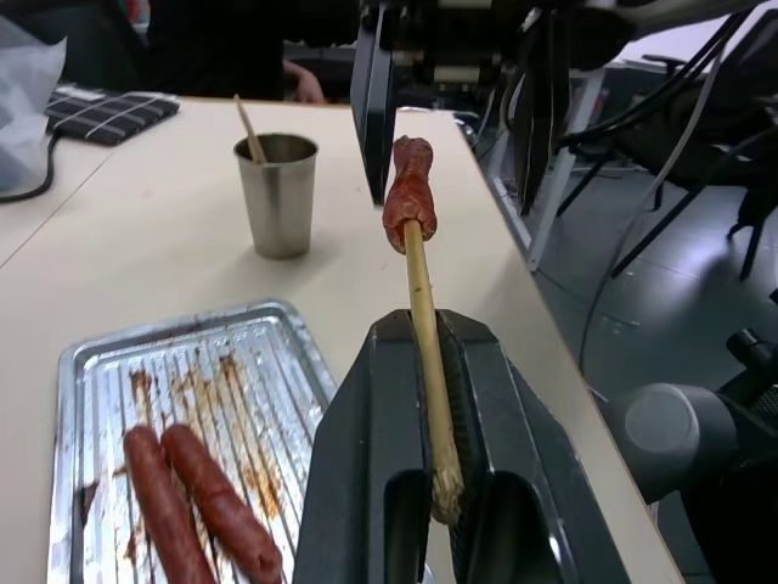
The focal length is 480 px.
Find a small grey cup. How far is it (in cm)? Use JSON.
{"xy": [281, 191], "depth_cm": 35.5}
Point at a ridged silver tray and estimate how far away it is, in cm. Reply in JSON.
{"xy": [85, 403], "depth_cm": 26.0}
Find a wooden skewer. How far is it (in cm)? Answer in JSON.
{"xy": [419, 279], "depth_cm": 10.3}
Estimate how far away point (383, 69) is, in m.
0.160
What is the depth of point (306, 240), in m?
0.399
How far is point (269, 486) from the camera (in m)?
0.228
